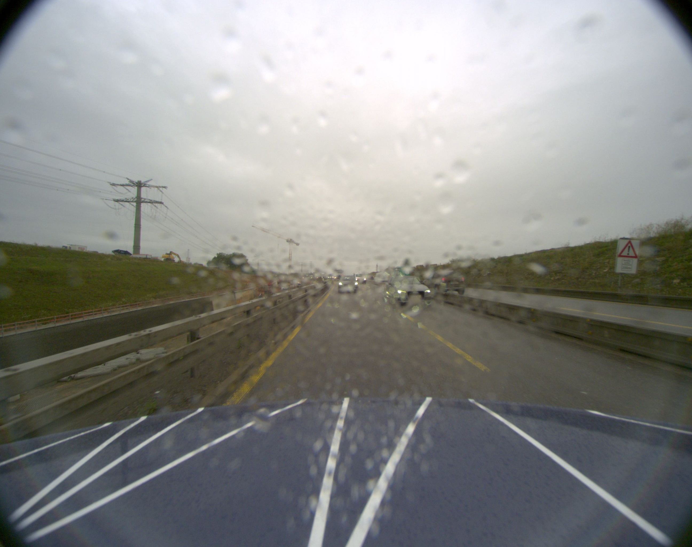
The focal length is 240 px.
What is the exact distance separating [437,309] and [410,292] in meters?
1.52

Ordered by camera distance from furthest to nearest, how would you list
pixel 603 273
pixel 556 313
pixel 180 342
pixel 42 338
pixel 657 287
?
pixel 42 338
pixel 603 273
pixel 657 287
pixel 556 313
pixel 180 342

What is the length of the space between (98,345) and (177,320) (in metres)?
18.0

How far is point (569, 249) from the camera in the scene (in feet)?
88.9

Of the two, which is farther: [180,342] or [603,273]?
[603,273]

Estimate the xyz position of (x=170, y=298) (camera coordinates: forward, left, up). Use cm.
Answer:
(5934, 4325, -542)

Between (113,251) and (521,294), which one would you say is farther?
(113,251)

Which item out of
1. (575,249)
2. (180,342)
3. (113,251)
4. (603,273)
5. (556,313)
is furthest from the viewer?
(113,251)

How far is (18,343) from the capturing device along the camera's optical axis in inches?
1160

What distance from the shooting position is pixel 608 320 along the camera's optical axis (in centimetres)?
779

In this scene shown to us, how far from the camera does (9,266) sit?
38.5m

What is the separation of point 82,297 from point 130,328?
8821 mm

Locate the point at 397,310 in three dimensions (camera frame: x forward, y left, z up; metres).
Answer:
(10.89, -2.25, -1.53)

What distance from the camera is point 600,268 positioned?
67.1 ft

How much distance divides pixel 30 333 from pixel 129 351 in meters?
47.4

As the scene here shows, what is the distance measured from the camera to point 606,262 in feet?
68.2

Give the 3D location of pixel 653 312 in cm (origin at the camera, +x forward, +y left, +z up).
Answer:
(912, -1149, -134)

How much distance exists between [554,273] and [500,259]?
1371 cm

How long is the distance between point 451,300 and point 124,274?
7175 cm

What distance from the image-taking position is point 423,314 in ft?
31.8

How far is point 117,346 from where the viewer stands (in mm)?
41219

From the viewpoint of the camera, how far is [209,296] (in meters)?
71.5
